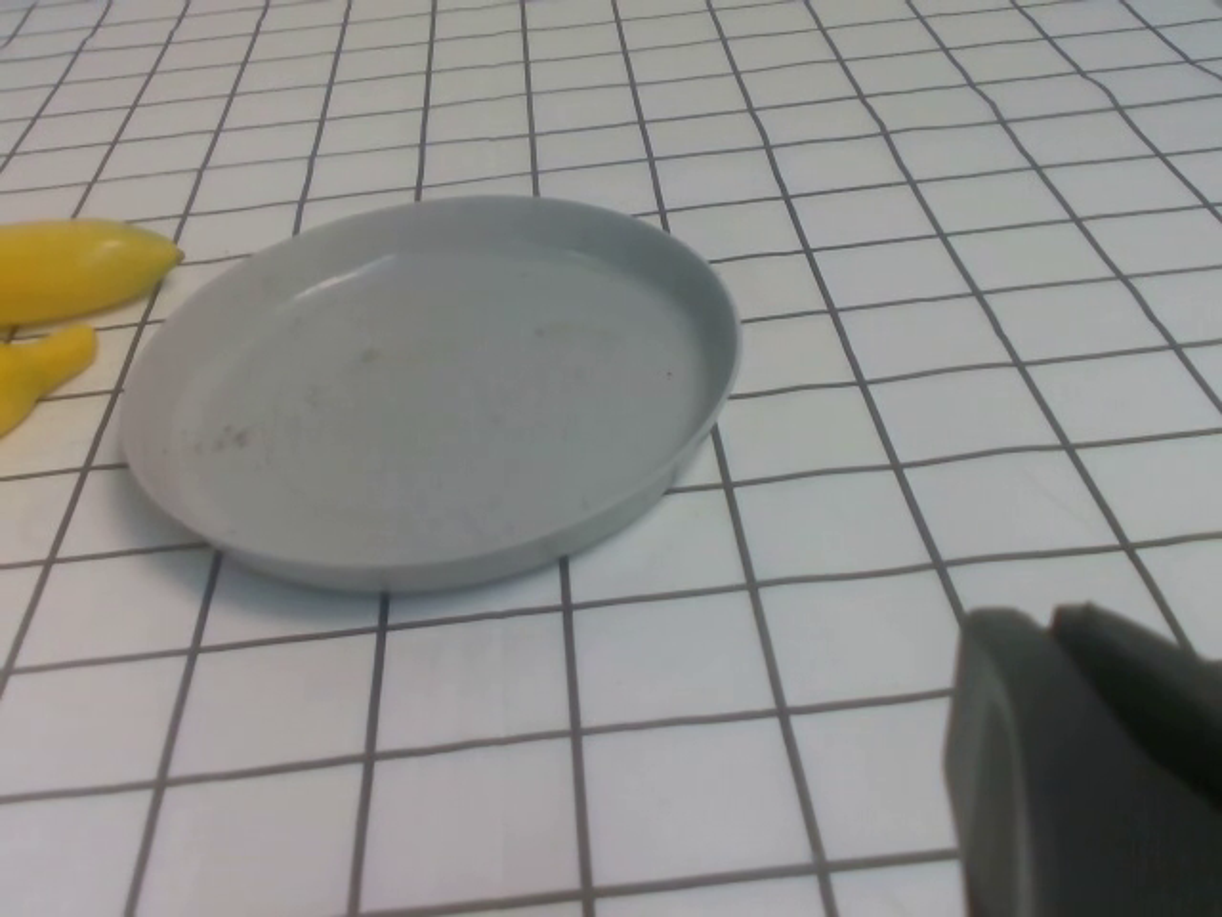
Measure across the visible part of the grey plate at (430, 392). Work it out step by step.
Physical span: about 18.4 cm
Edge pixels: (122, 448), (738, 345)
Span in the image = sqrt((738 - 122)^2 + (448 - 345)^2) = 625 px
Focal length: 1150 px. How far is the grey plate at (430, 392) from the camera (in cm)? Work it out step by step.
Depth = focal length * physical span / span in the image = 1150 * 18.4 / 625 = 33.9 cm
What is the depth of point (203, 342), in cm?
38.3
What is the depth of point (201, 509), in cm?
33.1
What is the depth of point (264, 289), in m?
0.401
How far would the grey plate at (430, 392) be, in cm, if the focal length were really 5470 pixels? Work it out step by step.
Depth = focal length * physical span / span in the image = 5470 * 18.4 / 625 = 161.0 cm
